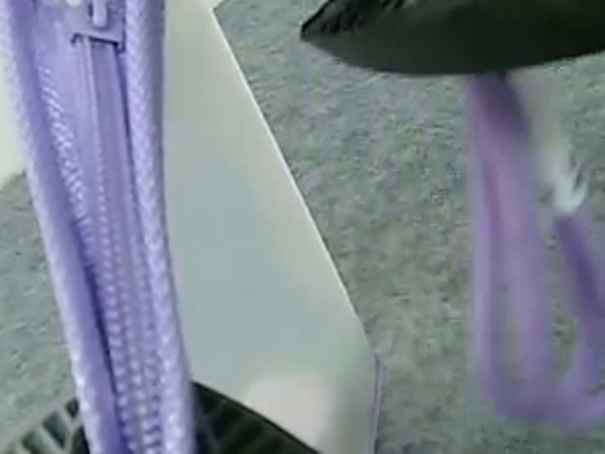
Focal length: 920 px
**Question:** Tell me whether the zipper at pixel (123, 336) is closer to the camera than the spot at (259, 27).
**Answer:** Yep

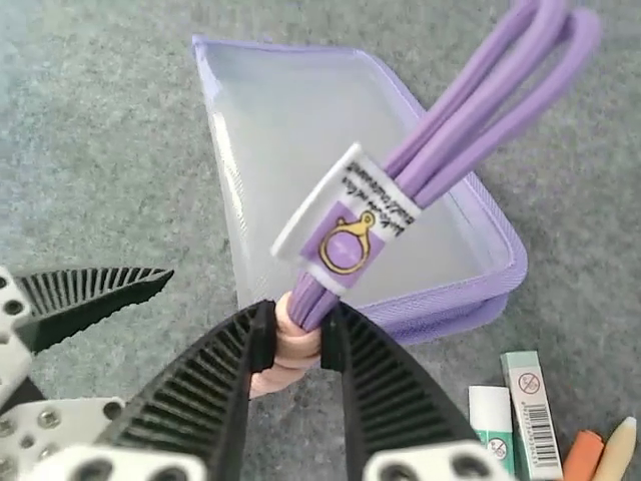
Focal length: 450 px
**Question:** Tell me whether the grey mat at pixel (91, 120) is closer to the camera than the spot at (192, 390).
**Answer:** Nope

